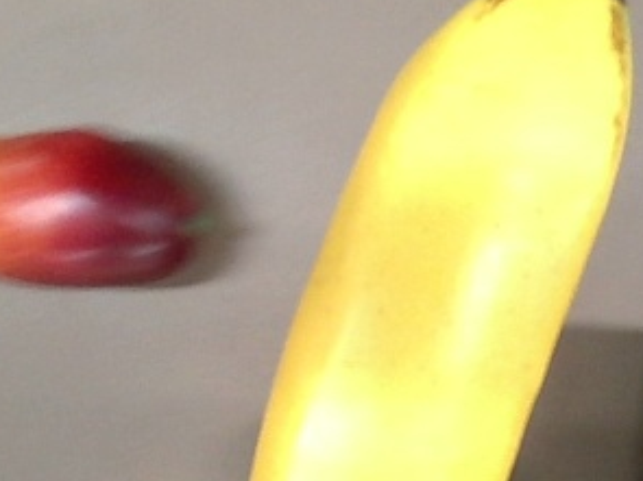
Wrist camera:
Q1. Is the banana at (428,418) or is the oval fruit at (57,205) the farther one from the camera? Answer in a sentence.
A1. Between the banana at (428,418) and the oval fruit at (57,205), the one lying at greater depth is the oval fruit.

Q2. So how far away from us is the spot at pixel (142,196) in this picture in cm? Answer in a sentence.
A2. The spot at pixel (142,196) lies at roughly 34.3 cm from the camera.

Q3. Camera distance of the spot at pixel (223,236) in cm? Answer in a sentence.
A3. Seen from the camera, the spot at pixel (223,236) lies at a depth of 38.5 cm.

